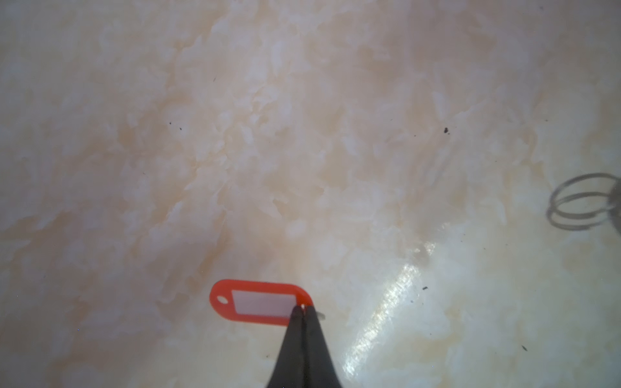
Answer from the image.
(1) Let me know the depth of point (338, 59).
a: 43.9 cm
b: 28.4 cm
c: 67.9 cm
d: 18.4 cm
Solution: d
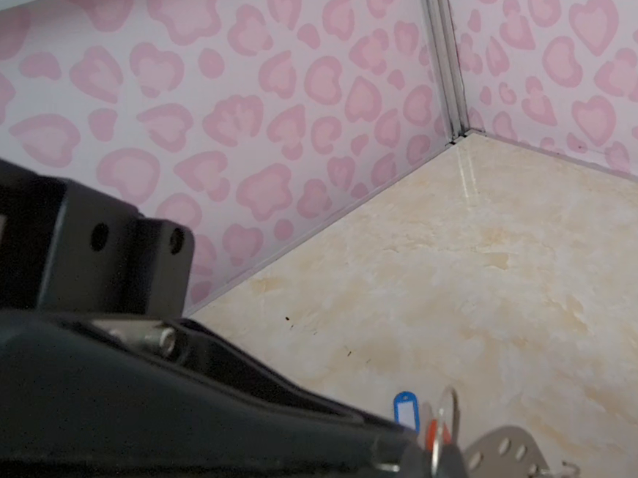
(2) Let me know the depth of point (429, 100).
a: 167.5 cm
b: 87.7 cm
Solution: b
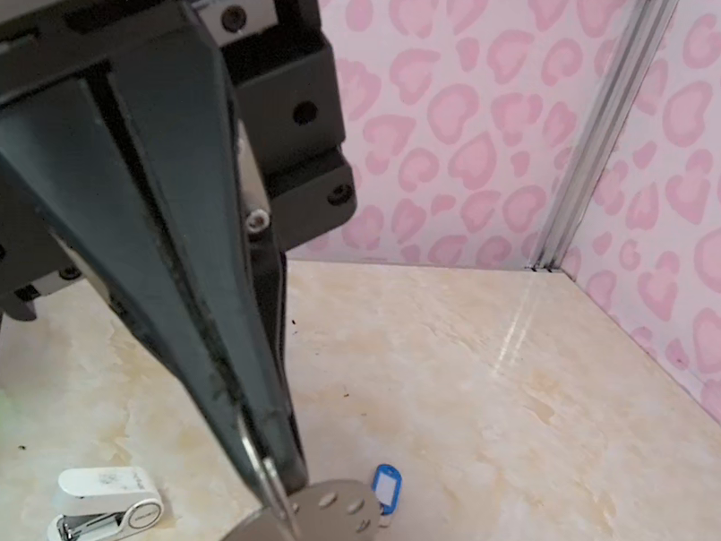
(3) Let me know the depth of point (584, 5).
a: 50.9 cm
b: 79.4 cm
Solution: b
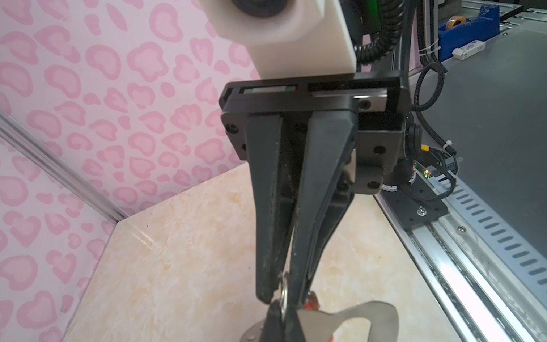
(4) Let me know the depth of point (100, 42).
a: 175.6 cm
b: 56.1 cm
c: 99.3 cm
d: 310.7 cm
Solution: b
